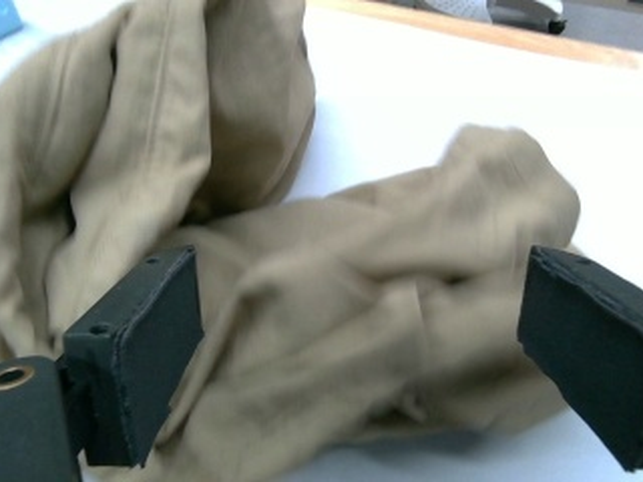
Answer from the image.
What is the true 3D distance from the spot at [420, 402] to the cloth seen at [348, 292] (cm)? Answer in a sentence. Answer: The segment joining the spot at [420, 402] and the cloth seen at [348, 292] has a length of 4.8 cm.
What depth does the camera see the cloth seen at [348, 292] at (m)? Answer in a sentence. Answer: The z-distance from the camera to the cloth seen at [348, 292] is 0.161 m.
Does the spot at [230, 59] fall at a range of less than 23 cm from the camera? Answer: yes
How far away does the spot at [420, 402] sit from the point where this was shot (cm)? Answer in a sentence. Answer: The z-distance from the camera to the spot at [420, 402] is 15.9 cm.
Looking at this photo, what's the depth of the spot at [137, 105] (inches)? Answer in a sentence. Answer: The camera is separated from the spot at [137, 105] by 5.5 in.
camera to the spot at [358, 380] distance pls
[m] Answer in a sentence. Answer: Along the camera's viewing axis, the spot at [358, 380] is 0.149 m out.
